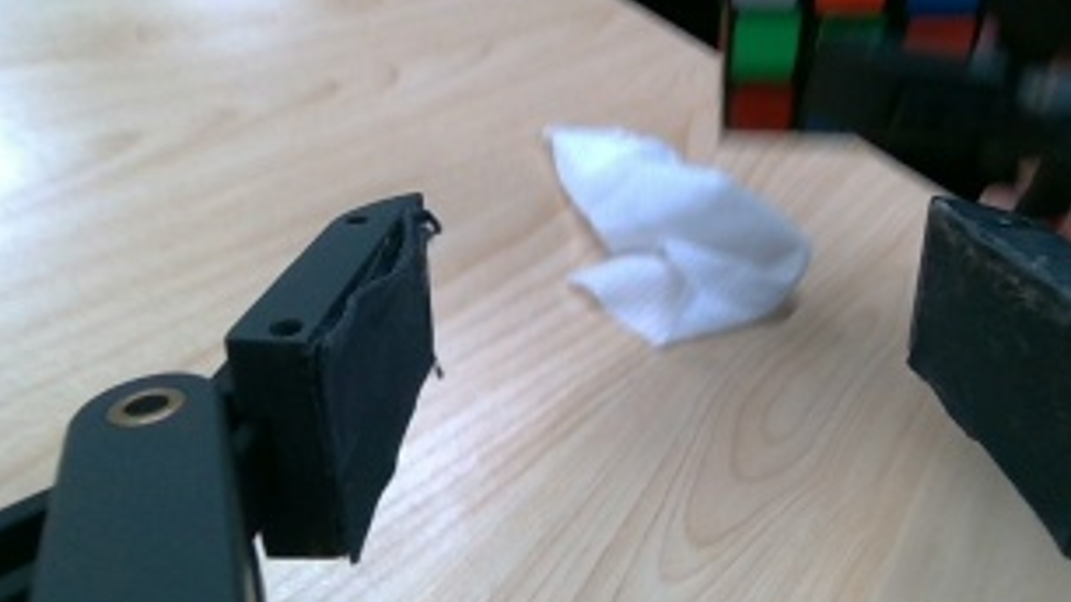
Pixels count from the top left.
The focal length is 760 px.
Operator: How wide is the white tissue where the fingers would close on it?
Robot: It's about 6.6 cm across.
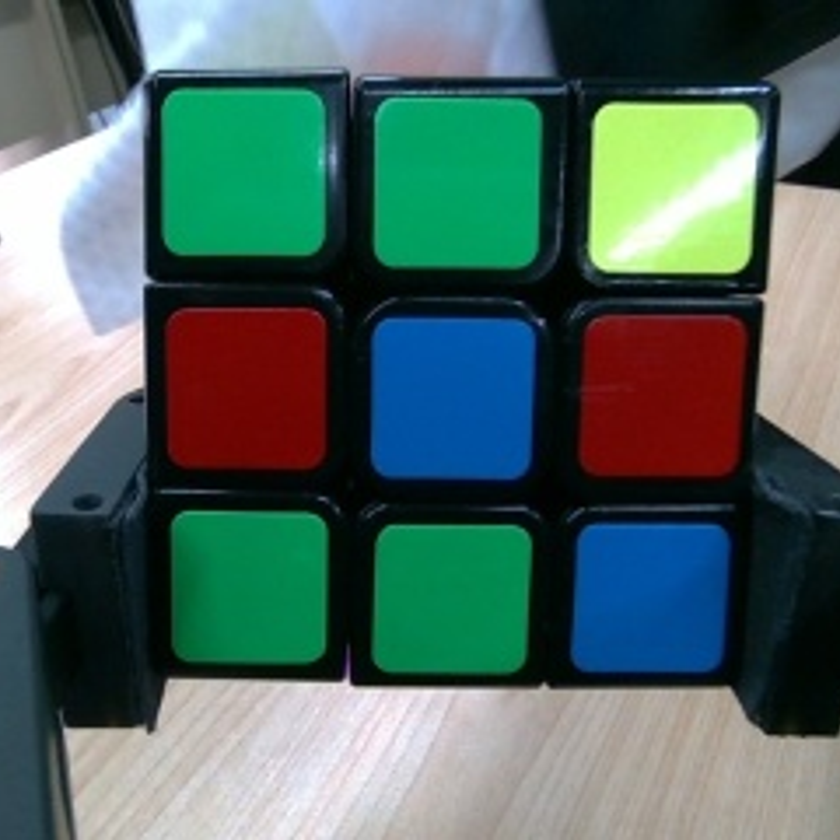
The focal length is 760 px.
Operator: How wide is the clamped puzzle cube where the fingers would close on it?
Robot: It's about 6.1 cm across.
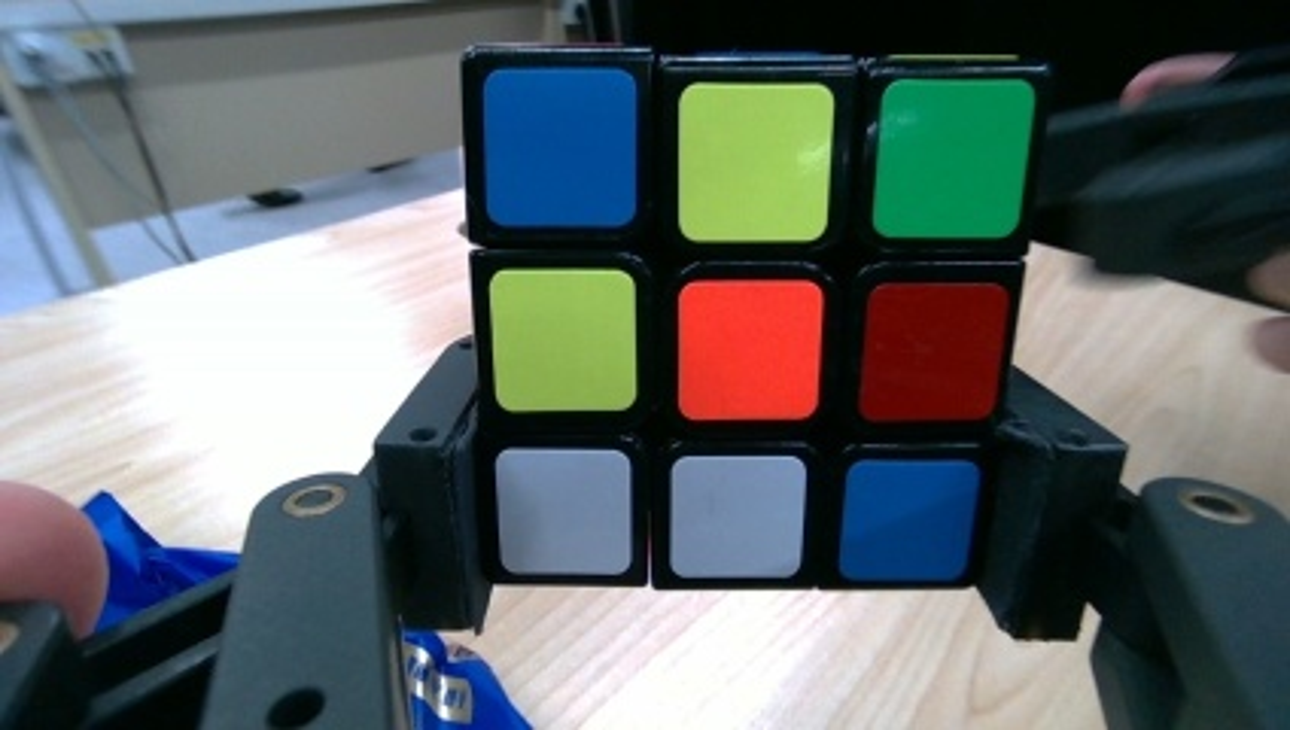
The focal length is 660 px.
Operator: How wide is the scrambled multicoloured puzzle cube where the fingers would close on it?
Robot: It's about 5.9 cm across.
